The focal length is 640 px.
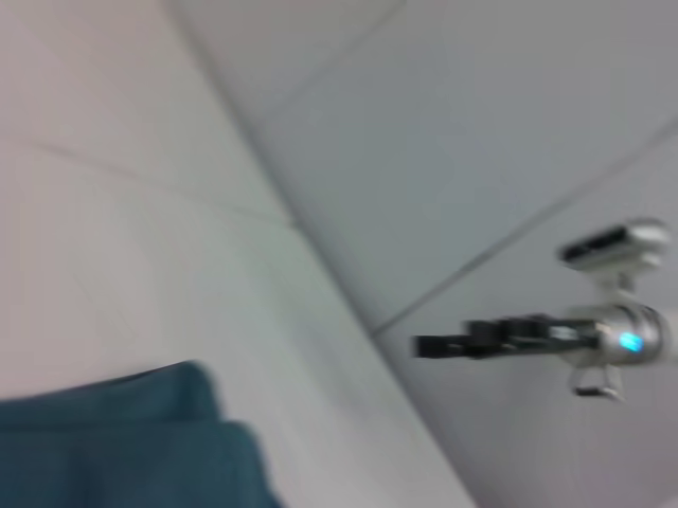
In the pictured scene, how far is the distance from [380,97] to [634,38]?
338mm

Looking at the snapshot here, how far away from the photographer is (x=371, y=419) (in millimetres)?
707

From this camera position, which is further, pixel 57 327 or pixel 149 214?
pixel 149 214

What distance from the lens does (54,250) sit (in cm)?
42.5

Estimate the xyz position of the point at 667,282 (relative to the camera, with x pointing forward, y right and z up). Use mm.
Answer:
(799, 412, -29)

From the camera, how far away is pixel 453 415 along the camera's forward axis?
891 millimetres

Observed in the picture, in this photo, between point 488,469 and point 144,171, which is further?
point 488,469

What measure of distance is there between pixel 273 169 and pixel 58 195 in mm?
543

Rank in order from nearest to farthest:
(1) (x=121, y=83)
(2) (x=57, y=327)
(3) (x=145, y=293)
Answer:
(2) (x=57, y=327) < (3) (x=145, y=293) < (1) (x=121, y=83)

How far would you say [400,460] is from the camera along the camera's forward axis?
70.3 cm

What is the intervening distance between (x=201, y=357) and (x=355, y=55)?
62.5 centimetres

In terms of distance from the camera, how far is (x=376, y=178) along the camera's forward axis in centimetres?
94.8

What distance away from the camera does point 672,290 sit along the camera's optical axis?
79.8 centimetres

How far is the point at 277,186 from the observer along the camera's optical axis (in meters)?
0.956

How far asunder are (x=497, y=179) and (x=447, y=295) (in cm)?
17.4

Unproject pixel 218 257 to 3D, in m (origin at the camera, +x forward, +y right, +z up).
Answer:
(0.628, -0.110, 0.001)

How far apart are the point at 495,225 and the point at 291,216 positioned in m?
0.283

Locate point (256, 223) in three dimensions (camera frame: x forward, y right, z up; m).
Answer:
(0.777, -0.090, 0.042)

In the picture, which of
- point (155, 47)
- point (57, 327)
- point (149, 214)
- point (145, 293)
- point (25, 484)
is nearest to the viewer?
point (25, 484)

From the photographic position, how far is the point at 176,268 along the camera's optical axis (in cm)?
54.5

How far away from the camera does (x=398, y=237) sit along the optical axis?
3.057 ft

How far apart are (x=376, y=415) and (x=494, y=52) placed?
520 millimetres
